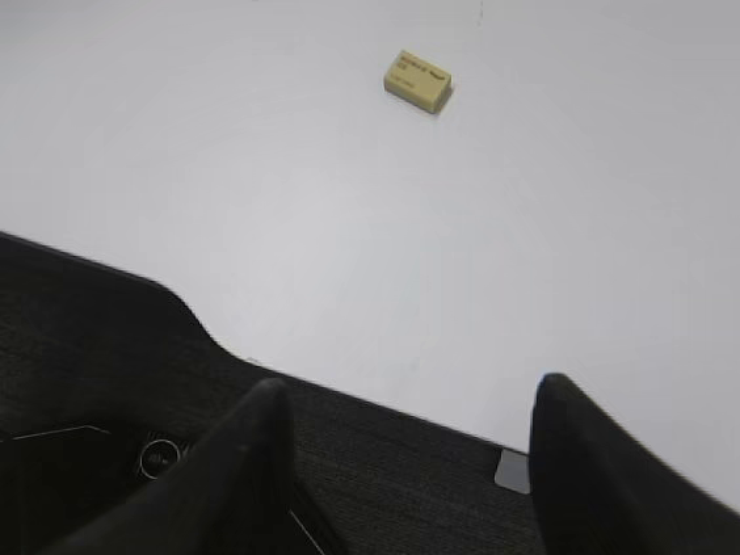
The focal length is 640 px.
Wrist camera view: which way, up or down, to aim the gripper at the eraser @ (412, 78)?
Up
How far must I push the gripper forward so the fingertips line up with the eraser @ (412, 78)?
10.6 in
